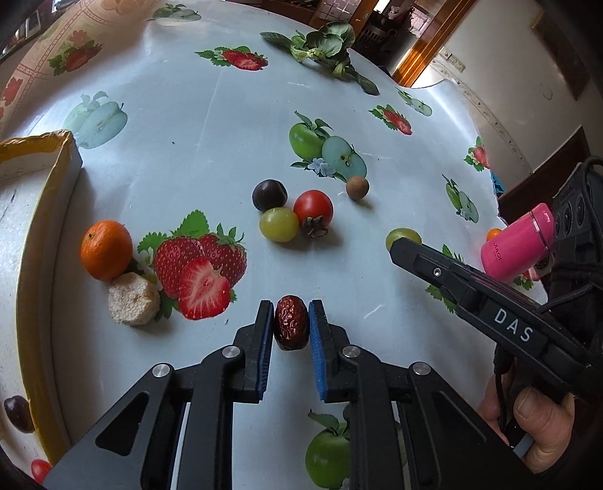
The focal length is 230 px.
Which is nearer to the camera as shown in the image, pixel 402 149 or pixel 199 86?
pixel 199 86

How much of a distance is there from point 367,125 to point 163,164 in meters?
0.25

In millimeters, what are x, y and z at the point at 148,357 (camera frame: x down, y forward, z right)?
(63, 104, -81)

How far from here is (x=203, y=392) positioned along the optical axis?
58 millimetres

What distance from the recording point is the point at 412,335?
6.35 inches

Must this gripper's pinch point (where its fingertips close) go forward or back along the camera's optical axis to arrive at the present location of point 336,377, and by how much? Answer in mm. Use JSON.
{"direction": "back", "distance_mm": 60}

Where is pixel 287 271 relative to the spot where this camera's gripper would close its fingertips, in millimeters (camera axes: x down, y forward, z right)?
(-19, 27, -2)

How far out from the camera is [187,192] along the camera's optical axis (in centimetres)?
15.6

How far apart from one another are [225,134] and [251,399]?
0.20m

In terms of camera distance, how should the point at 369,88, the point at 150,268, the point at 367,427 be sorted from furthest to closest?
the point at 369,88 → the point at 150,268 → the point at 367,427

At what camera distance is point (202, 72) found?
0.625 ft

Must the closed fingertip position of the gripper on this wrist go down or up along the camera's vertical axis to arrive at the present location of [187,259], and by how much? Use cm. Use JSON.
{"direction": "up", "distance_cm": 2.7}

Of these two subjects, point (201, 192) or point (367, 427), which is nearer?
point (367, 427)

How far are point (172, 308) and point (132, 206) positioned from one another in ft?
0.26

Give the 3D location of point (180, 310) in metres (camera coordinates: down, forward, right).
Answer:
(0.037, 0.123, -0.065)

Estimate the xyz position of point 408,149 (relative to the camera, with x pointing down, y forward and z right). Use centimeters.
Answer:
(-14.5, 28.8, 17.4)

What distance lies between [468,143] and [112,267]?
1.934 feet

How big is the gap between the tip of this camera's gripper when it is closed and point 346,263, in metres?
0.07

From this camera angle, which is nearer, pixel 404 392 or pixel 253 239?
pixel 404 392

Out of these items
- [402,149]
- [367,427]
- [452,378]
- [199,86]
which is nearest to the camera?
[367,427]

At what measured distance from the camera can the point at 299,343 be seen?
0.357 feet

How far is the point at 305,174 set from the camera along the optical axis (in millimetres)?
201

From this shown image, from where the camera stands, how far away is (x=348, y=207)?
0.20 m

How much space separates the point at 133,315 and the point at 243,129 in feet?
0.58

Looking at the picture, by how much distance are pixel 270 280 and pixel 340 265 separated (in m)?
0.06

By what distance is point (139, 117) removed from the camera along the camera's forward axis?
159 millimetres

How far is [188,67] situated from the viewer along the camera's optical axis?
0.19 m
